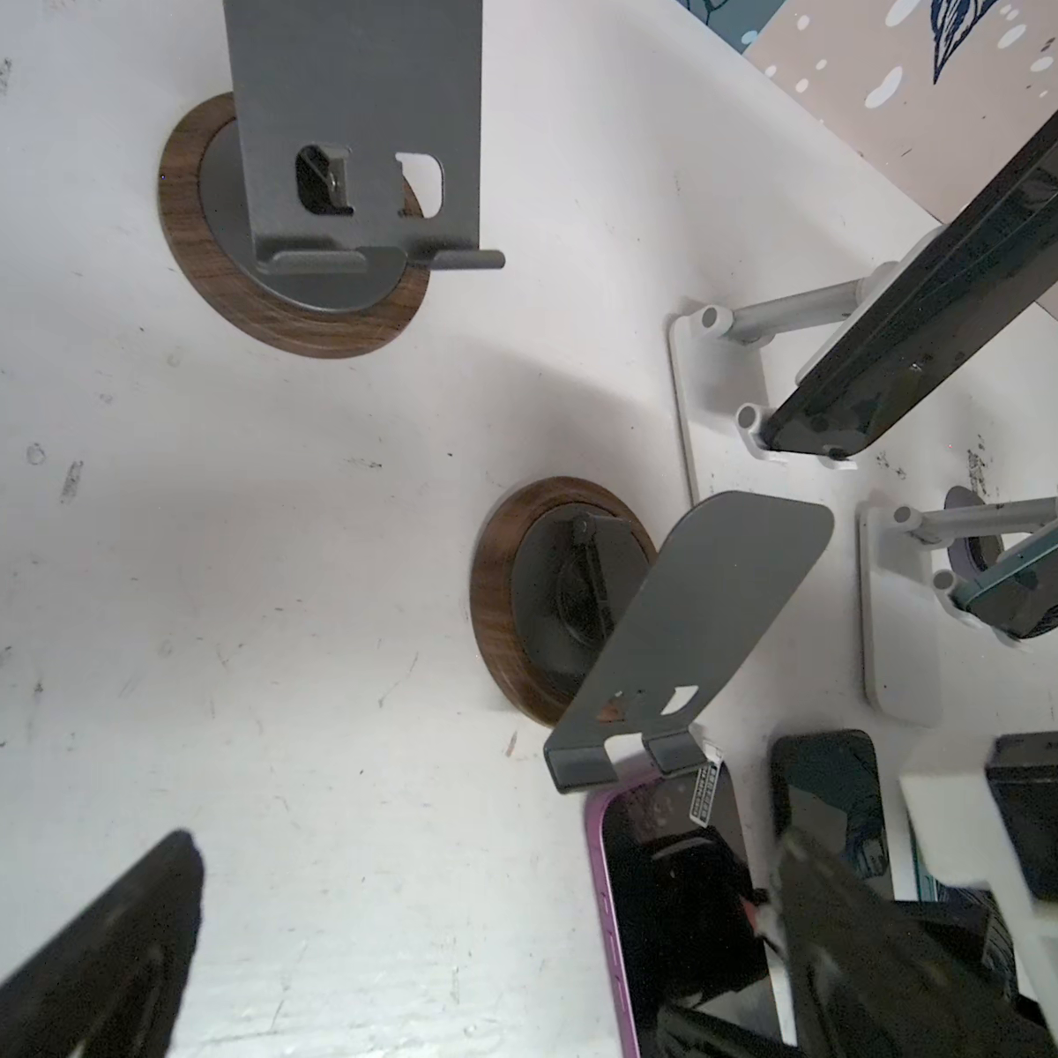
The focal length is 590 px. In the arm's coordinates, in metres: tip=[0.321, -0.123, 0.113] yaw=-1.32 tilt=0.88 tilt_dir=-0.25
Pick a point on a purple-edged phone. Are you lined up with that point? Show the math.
Purple-edged phone: pixel (666, 843)
Spot straight below the gripper: (314, 780)
Gap right in the picture ~ 0.132 m
Gap up in the picture ~ -0.029 m
Picture right, in the arm's axes = (cos(yaw), sin(yaw)) = (cos(-1.32), sin(-1.32)) = (0.248, -0.969)
Picture up, in the arm's axes = (-sin(yaw), cos(yaw)) = (0.969, 0.248)
Move = gap right * picture right + gap up * picture up = 0.132 * (0.248, -0.969) + (-0.029) * (0.969, 0.248) = (0.005, -0.135) m
Target = tip + move = (0.321, -0.123) + (0.005, -0.135) = (0.326, -0.258) m
Length of the move = sqrt(0.005**2 + (-0.135)**2) = 0.135 m
Lined up (within 0.02 m)? 0.135 >= 0.02, so no
